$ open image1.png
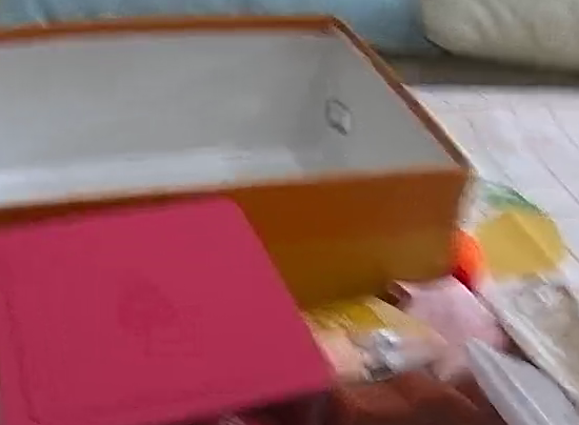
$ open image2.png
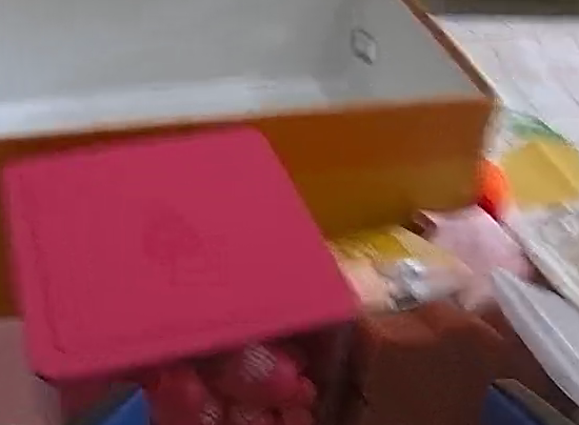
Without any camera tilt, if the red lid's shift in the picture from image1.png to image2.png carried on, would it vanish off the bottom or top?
top
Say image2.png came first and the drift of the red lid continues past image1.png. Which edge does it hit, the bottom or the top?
the bottom
